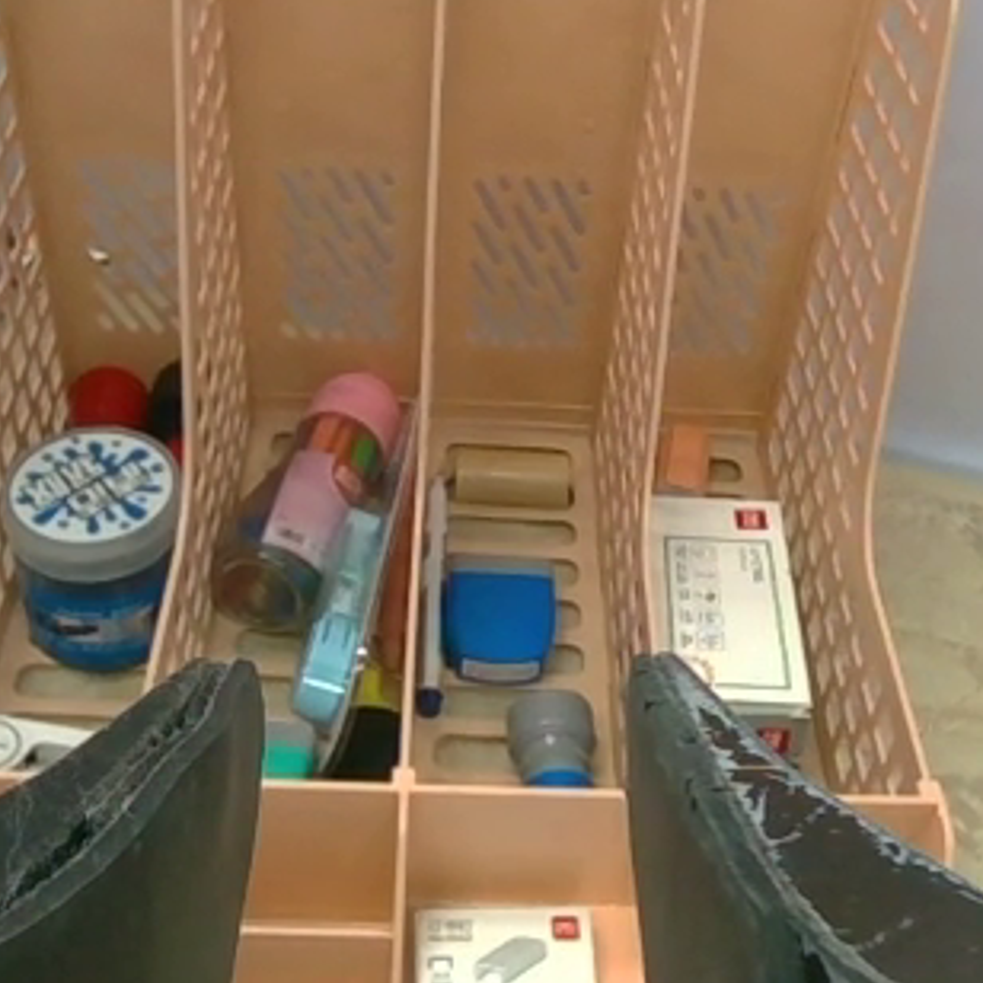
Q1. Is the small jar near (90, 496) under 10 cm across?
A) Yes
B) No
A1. A

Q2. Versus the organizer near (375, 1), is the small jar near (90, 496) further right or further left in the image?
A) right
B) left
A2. B

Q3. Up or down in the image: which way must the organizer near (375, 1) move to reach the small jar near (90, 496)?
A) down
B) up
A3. A

